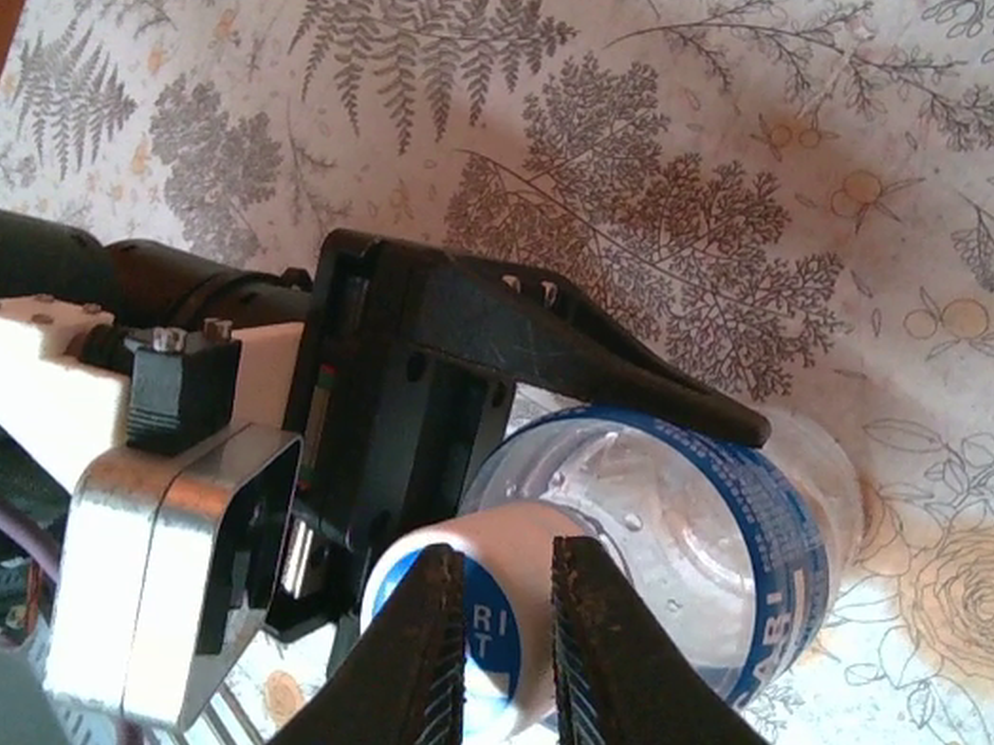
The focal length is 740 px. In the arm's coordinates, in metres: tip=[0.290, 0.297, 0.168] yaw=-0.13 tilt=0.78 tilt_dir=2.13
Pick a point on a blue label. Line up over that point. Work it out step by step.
Blue label: at (496, 647)
Going straight down, the gripper lands at: (511, 578)
Gap right in the picture ≈ -0.001 m
Gap up in the picture ≈ -0.008 m
Picture right, in the arm's axes = (cos(yaw), sin(yaw)) = (cos(-0.13), sin(-0.13)) = (0.992, -0.130)
Picture up, in the arm's axes = (-sin(yaw), cos(yaw)) = (0.130, 0.992)
Move = gap right × picture right + gap up × picture up = -0.001 × (0.992, -0.130) + (-0.008) × (0.130, 0.992) = (-0.002, -0.008) m
Goal = tip + move = (0.290, 0.297) + (-0.002, -0.008) = (0.288, 0.289) m
Length of the move = √((-0.002)² + (-0.008)²) = 0.008 m
Lined up before the move (within 0.02 m)? 0.008 < 0.02, so yes
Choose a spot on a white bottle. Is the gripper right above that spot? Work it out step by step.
White bottle: at (731, 537)
Going straight down, the gripper lands at: (511, 578)
Gap right in the picture ≈ 0.016 m
Gap up in the picture ≈ 0.000 m
Picture right, in the arm's axes = (cos(yaw), sin(yaw)) = (cos(-0.13), sin(-0.13)) = (0.992, -0.130)
Picture up, in the arm's axes = (-sin(yaw), cos(yaw)) = (0.130, 0.992)
Move = gap right × picture right + gap up × picture up = 0.016 × (0.992, -0.130) + 0.000 × (0.130, 0.992) = (0.016, -0.002) m
Goal = tip + move = (0.290, 0.297) + (0.016, -0.002) = (0.306, 0.295) m
Length of the move = √(0.016² + (-0.002)²) = 0.016 m
Lined up (within 0.02 m)? 0.016 < 0.02, so yes
